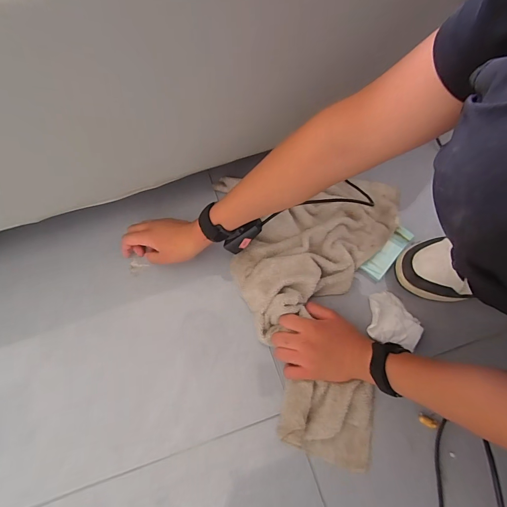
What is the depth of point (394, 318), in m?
0.50
